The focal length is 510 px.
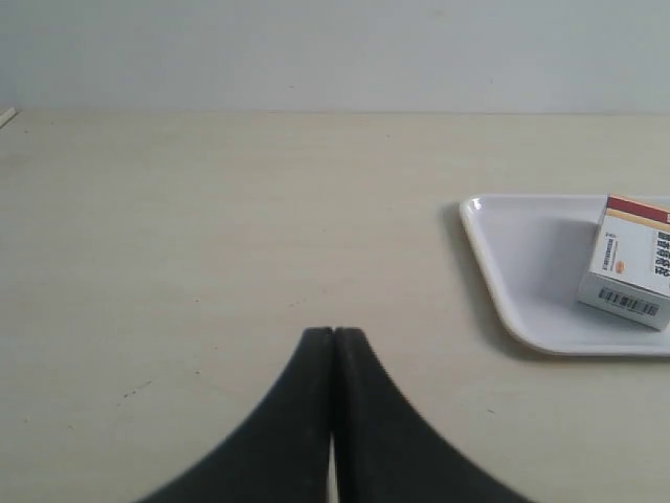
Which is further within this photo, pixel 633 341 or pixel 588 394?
pixel 633 341

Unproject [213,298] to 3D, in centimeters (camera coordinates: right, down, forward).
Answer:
(-8.8, 5.1, 38.0)

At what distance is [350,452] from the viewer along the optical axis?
0.08 m

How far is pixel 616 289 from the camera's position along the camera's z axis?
36.1 cm

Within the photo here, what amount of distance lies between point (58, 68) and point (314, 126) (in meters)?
0.31

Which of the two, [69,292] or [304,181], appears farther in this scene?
[304,181]

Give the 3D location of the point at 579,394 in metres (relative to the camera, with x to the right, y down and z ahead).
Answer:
(0.150, 0.101, 0.318)

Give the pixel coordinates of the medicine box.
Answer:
(628, 263)

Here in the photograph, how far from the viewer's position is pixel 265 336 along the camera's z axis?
35.0cm

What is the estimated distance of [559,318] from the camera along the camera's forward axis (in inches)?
14.54

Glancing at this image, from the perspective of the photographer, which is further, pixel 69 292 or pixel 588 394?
pixel 69 292

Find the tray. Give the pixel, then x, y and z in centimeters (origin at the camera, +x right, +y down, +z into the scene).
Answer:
[503,284], at (13.0, 4.3, 39.6)

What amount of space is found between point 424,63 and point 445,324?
14.99 inches

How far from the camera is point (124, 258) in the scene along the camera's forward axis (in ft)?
1.36

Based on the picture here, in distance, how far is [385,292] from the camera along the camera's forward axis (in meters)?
0.39

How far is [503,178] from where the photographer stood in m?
0.54

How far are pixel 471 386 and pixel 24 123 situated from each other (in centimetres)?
58.5

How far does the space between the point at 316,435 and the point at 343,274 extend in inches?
13.04

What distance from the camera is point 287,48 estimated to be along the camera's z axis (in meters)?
0.62
